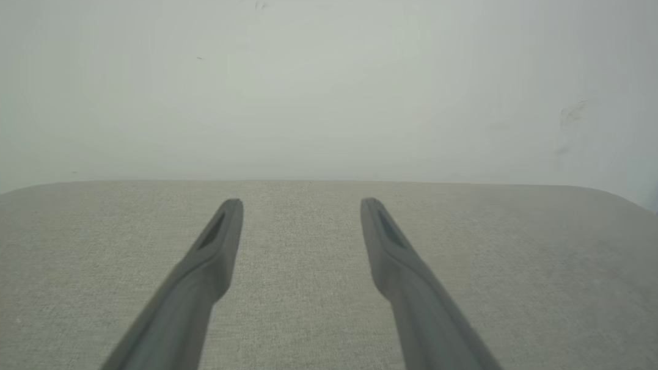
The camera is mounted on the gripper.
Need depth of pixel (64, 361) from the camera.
approx. 7.3 in
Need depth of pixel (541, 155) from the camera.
approx. 29.4 in
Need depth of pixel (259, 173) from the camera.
approx. 24.7 in
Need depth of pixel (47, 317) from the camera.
approx. 8.3 in
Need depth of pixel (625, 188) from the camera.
approx. 33.8 in
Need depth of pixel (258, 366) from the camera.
approx. 8.0 in
